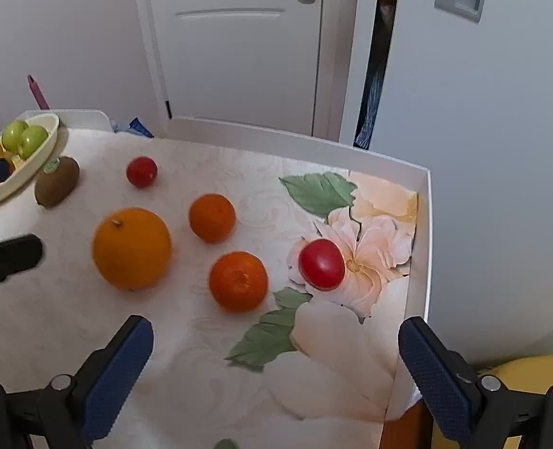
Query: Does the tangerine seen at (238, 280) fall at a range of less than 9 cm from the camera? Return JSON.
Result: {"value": false}
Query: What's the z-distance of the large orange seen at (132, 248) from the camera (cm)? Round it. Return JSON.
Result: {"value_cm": 17}
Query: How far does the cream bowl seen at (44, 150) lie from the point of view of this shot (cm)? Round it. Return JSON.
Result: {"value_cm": 29}
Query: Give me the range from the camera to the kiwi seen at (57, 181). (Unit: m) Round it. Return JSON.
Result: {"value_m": 0.24}
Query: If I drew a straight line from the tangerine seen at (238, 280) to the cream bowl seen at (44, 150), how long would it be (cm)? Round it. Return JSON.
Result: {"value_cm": 33}
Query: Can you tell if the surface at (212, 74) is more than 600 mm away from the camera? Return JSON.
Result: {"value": true}
